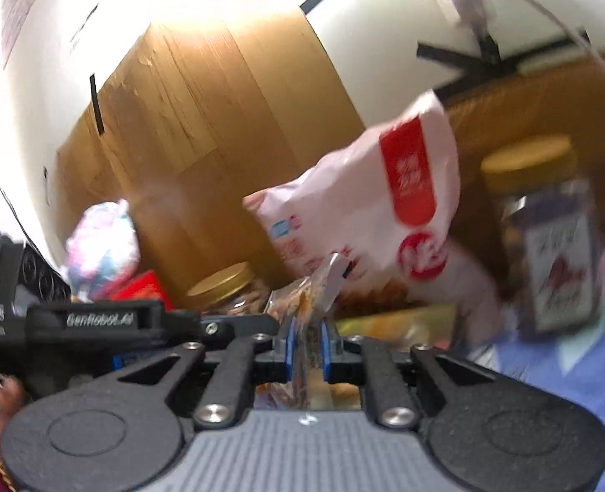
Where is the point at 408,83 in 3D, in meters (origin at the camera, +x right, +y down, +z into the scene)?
(0.112, -0.174, 0.287)

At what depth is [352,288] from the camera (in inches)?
11.75

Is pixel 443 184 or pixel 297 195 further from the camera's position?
pixel 297 195

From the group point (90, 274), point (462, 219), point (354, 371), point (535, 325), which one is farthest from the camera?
point (90, 274)

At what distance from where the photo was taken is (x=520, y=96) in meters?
0.228

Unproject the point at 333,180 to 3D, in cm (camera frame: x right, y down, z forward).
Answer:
(2.9, -6.1, 28.7)

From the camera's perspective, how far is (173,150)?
413mm

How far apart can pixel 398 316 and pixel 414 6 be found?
32.1 cm

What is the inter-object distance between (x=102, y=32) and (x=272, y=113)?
0.418 meters

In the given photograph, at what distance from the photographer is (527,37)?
21.0cm

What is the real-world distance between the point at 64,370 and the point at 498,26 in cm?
46.6

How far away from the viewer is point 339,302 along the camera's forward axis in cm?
31.5

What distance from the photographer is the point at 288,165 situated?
36.5 centimetres

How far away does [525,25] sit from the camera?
0.670 ft

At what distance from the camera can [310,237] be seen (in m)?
0.312

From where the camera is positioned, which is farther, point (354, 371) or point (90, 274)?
point (90, 274)

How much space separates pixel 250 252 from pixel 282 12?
32.3 centimetres

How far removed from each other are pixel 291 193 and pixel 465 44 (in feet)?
0.825

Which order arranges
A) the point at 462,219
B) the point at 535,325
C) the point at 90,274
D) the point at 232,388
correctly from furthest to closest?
the point at 90,274 > the point at 462,219 > the point at 535,325 > the point at 232,388

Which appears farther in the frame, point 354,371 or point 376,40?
point 376,40

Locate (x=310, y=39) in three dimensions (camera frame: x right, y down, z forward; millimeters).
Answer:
(8, -236, 299)

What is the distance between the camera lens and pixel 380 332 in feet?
0.862

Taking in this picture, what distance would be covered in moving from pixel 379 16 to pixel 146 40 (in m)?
0.335
